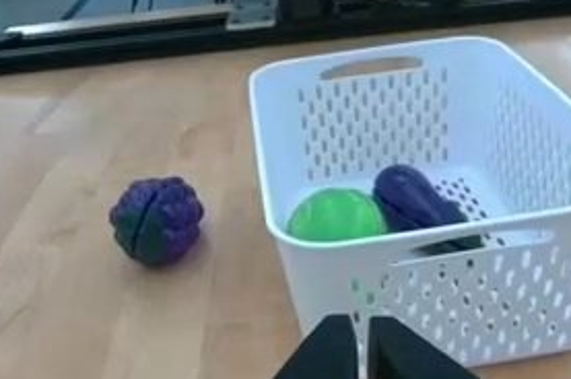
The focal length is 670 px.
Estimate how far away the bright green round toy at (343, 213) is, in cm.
32.0
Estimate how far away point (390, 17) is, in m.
0.64
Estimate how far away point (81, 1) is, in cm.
341.4
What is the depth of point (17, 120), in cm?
57.6
